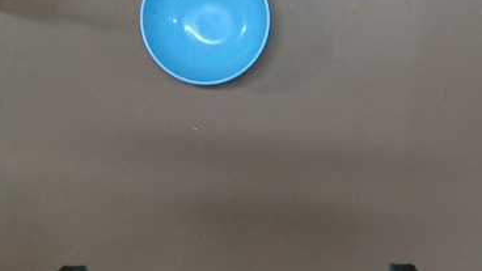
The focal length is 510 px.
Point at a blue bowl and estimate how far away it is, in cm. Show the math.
Position in the image: (206, 18)
Endpoints: (140, 18), (269, 18)
Apparent size = 269 − 140 = 129 px
True size ≈ 13.3 cm
Distance from the camera = focal length × true size ÷ apparent size = 510 × 13.3 ÷ 129 = 52.6 cm
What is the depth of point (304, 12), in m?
0.563
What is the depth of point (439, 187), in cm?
57.0
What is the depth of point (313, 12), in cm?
56.2
